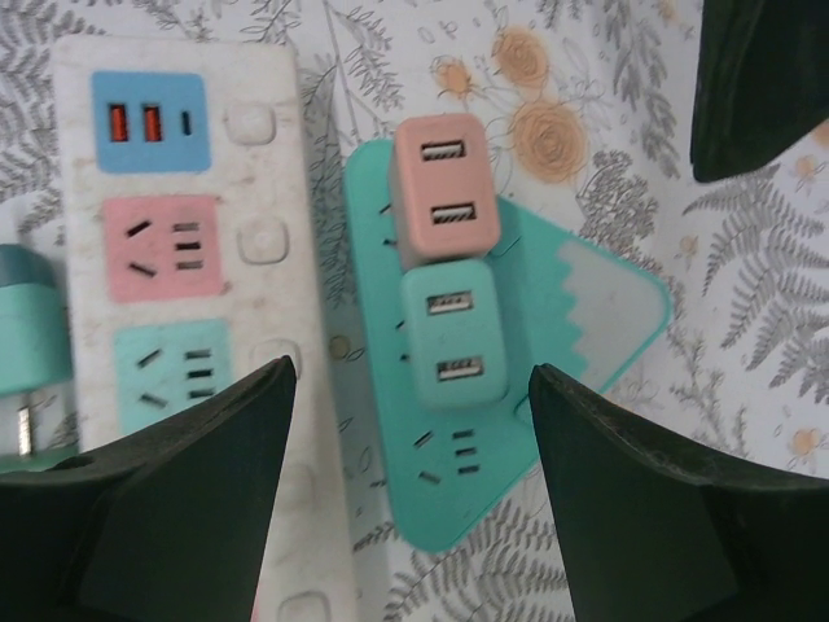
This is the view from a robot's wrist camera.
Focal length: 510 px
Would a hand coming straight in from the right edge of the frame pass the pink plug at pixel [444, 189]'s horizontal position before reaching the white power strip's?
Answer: yes
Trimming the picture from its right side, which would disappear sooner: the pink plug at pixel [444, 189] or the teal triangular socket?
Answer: the teal triangular socket
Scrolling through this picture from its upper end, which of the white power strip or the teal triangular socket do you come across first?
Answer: the white power strip
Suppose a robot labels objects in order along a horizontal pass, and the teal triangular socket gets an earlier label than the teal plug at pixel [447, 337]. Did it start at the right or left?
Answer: right
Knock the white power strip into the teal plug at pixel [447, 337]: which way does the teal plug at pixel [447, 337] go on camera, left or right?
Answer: right
